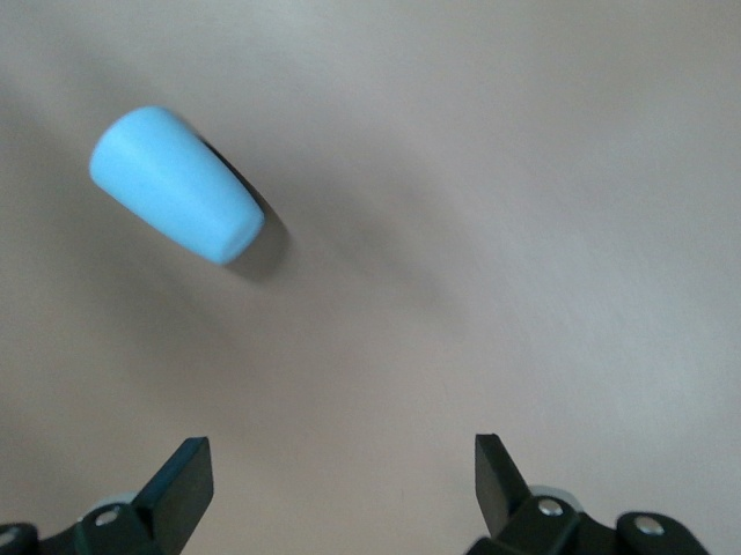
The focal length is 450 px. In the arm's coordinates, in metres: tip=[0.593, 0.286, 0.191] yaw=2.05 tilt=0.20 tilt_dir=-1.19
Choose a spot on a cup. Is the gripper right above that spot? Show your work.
Cup: at (177, 199)
Spot straight below the gripper: (404, 332)
Error right in the picture ≈ -0.144 m
Error up in the picture ≈ 0.101 m
Picture right, in the arm's axes = (cos(yaw), sin(yaw)) = (cos(2.05), sin(2.05)) = (-0.461, 0.887)
Picture up, in the arm's axes = (-sin(yaw), cos(yaw)) = (-0.887, -0.461)
Move = error right * picture right + error up * picture up = -0.144 * (-0.461, 0.887) + 0.101 * (-0.887, -0.461) = (-0.023, -0.174) m
Goal = tip + move = (0.593, 0.286) + (-0.023, -0.174) = (0.570, 0.112) m
Distance to move = sqrt((-0.023)^2 + (-0.174)^2) = 0.176 m
Lined up (within 0.02 m)? 0.176 >= 0.02, so no
